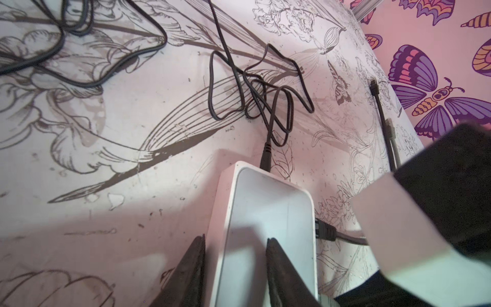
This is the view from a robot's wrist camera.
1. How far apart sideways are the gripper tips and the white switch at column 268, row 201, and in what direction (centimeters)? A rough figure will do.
2 cm right
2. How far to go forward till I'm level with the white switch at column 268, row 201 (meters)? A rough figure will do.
approx. 0.02 m
